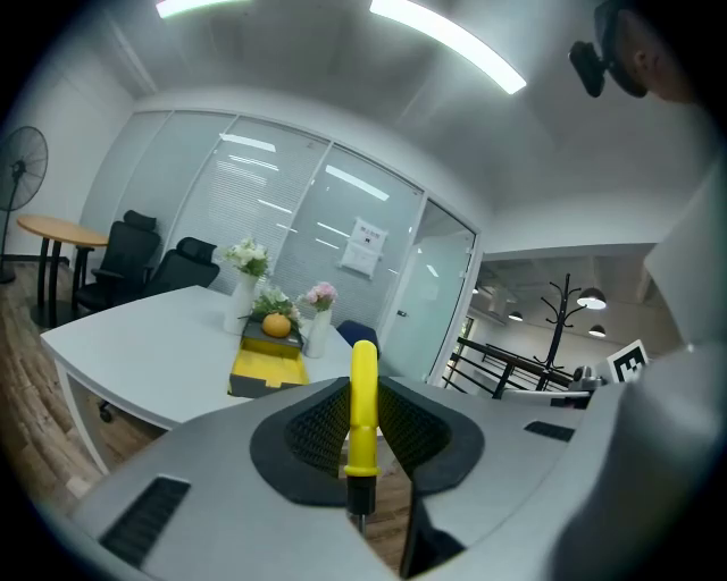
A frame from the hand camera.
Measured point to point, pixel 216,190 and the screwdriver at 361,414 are 199.1cm apart.
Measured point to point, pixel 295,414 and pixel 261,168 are 193.6cm apart.
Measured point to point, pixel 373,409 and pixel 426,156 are 253.5cm apart.
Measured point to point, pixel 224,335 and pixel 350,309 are 114.2cm apart.
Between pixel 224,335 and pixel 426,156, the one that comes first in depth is pixel 224,335.
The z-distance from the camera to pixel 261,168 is 125.8cm.
